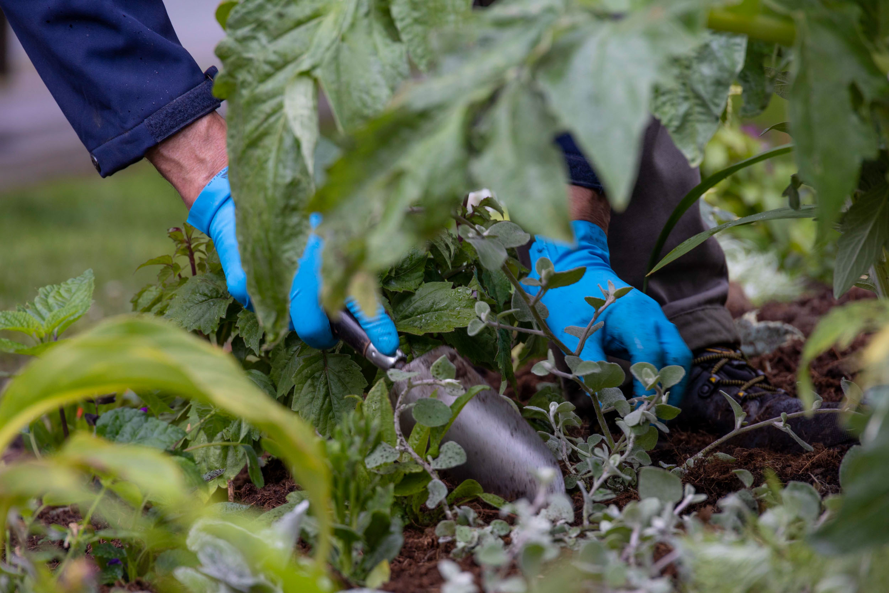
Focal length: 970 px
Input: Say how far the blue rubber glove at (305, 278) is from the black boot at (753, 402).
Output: Roughly 38 cm.
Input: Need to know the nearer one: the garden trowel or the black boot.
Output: The garden trowel is nearer the lens.
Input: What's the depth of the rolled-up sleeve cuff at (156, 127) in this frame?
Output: Approximately 71 cm.
